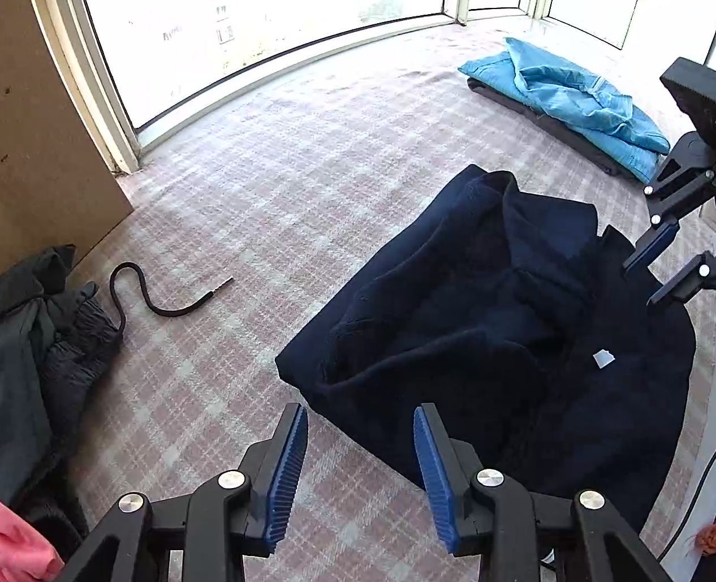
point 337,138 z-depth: 35.9 centimetres
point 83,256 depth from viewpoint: 28.0 centimetres
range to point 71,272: 27.2 centimetres
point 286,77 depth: 45.9 centimetres
